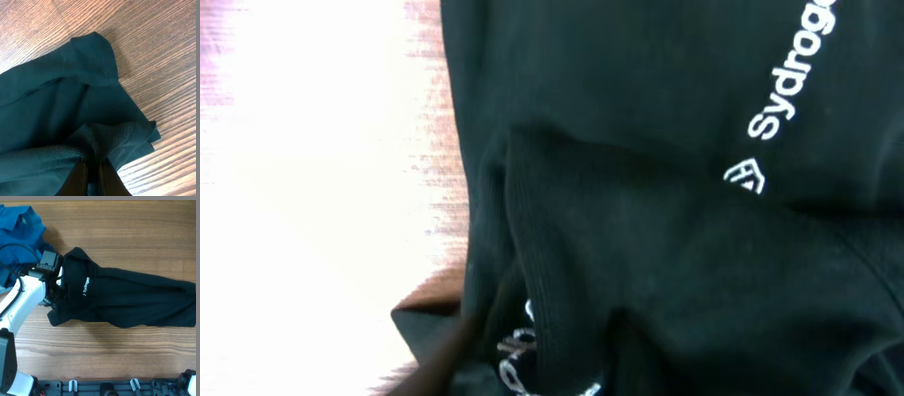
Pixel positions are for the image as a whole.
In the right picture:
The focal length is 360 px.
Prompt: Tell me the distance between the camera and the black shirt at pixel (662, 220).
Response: roughly 12.3cm

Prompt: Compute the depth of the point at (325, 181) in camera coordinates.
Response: roughly 12.9cm

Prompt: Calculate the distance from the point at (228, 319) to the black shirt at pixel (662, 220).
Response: roughly 17.5cm

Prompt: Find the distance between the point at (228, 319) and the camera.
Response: roughly 14.4cm

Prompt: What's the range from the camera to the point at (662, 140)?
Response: roughly 12.7cm

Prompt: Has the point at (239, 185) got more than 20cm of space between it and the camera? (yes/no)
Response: no

